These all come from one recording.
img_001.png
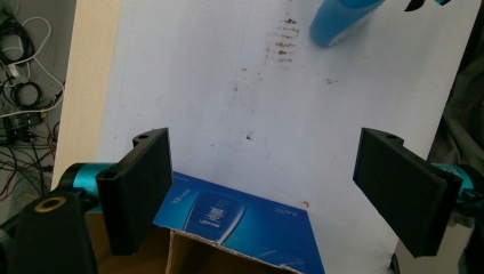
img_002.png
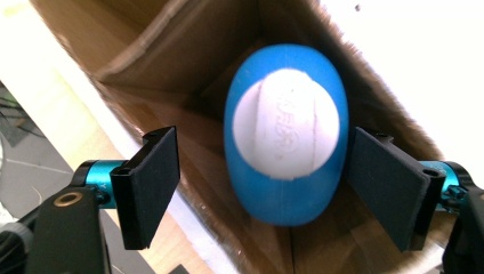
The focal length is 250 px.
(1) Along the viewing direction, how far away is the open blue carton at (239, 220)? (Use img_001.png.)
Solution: roughly 0.297 metres
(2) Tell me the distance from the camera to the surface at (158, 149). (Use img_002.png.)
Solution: roughly 0.083 metres
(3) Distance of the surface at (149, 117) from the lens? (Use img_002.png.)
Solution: roughly 0.133 metres
